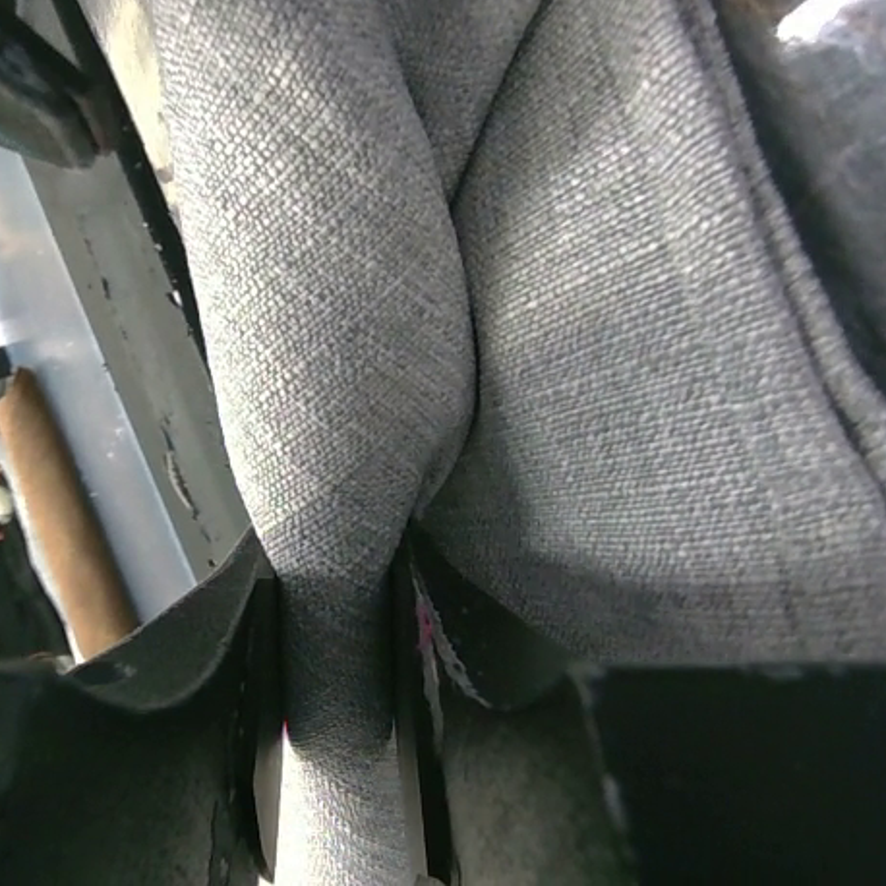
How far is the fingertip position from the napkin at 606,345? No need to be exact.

7 centimeters

